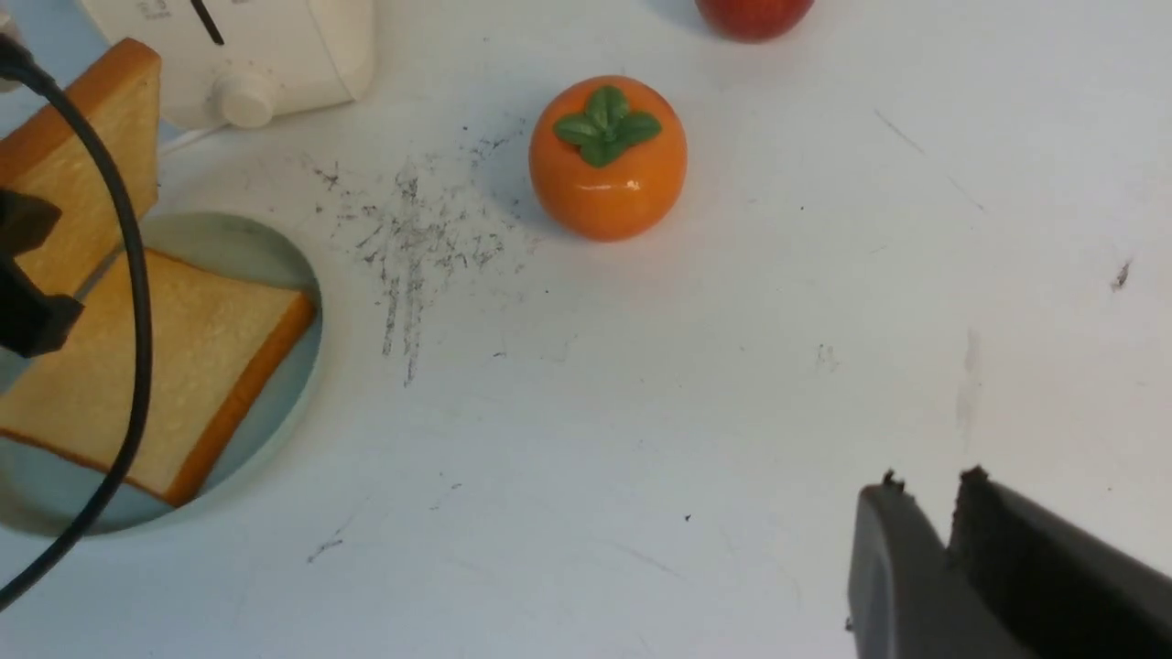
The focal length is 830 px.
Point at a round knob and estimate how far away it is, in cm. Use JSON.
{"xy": [245, 90], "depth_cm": 45.0}
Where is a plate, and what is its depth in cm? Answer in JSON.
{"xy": [225, 243], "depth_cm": 43.6}
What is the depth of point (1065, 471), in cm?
36.8
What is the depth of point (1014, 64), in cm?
48.8
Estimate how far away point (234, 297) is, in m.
0.416
